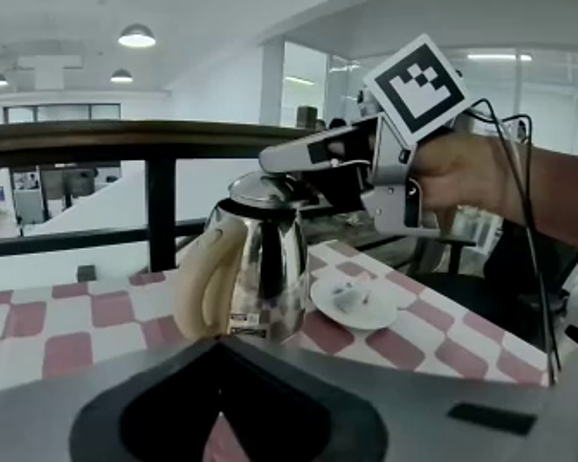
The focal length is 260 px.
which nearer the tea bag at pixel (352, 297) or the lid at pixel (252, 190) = lid
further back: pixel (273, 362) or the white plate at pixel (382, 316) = white plate at pixel (382, 316)
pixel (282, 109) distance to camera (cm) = 366.2
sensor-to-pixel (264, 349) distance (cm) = 10.1
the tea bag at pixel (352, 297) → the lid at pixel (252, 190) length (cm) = 29.6
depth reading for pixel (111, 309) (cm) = 33.7
